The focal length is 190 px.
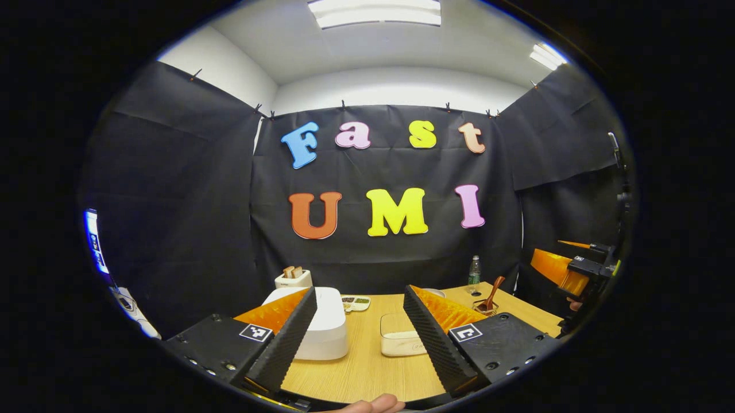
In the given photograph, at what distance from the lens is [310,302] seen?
5.02 inches

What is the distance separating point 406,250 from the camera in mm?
958

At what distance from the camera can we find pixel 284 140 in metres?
1.068

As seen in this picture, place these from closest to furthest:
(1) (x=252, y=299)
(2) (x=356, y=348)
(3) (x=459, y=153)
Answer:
(2) (x=356, y=348) < (1) (x=252, y=299) < (3) (x=459, y=153)

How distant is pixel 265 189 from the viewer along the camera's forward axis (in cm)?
99.4

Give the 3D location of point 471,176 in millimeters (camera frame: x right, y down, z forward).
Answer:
(635, -229, 965)

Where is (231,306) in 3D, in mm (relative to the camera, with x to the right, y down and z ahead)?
(-729, 588, 642)

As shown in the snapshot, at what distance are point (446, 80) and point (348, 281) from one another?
237.0cm

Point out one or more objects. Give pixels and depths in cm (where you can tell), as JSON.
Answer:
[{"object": "chopstick holder", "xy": [486, 308], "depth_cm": 43.9}, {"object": "wooden table", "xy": [367, 373]}, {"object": "clear rice container", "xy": [399, 341]}]

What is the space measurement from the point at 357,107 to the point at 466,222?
111.8 cm

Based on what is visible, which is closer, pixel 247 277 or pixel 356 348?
pixel 356 348

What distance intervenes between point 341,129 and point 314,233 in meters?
0.762

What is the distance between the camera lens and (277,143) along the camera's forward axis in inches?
42.12

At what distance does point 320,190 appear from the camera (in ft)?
3.370

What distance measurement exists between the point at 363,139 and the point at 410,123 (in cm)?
35.1

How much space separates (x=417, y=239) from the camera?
38.08 inches

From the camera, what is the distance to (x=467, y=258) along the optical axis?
907mm

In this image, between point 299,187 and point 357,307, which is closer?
point 357,307
